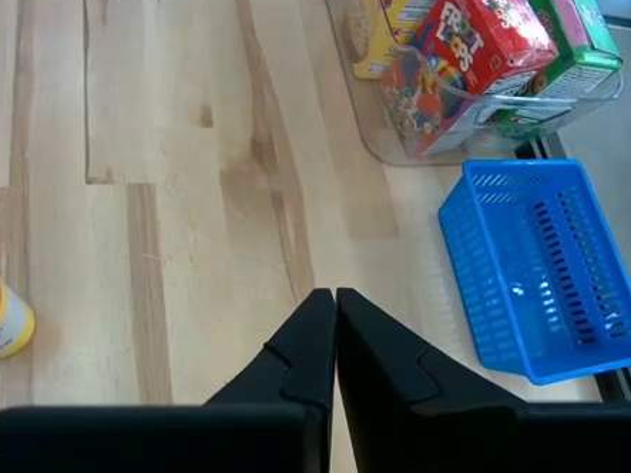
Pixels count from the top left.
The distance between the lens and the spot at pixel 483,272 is 321 mm.
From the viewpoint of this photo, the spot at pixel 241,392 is 61 mm away.
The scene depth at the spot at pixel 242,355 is 289 mm.
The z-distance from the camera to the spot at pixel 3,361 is 247 mm.
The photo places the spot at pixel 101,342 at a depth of 266 mm.
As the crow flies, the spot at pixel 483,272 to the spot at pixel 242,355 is 171 mm.
